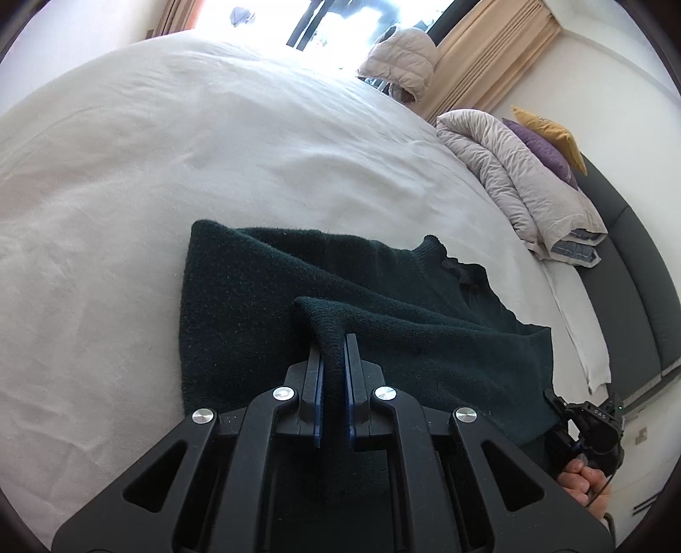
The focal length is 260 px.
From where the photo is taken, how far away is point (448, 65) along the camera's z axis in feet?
5.130

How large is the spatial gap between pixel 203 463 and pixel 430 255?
10.43 inches

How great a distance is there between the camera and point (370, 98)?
79.6cm

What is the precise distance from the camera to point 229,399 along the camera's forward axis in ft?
0.332

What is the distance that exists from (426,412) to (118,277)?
15.1 cm

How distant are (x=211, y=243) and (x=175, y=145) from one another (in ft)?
0.420

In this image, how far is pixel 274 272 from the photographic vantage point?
0.462 ft

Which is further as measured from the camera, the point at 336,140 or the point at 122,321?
the point at 336,140

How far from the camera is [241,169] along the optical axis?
20.5 centimetres

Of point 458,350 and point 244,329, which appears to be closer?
point 244,329

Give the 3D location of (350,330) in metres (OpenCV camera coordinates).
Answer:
(0.009, 0.030, 0.140)

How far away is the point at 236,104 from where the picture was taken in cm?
27.0

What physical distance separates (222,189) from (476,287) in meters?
0.299

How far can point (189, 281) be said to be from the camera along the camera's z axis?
0.381ft

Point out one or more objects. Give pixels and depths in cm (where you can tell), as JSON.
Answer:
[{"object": "puffy jacket", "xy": [400, 55], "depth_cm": 142.5}, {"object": "white bed sheet", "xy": [127, 169], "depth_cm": 14.0}, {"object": "dark green knit garment", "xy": [264, 293], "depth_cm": 13.3}, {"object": "dark headboard", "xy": [639, 277]}, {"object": "rolled grey duvet", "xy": [510, 169], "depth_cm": 84.6}]

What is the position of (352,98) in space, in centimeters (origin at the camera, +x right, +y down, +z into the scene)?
(5.4, -49.1, 62.0)

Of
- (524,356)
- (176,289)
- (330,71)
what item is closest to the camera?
(176,289)

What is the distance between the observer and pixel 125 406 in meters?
0.078
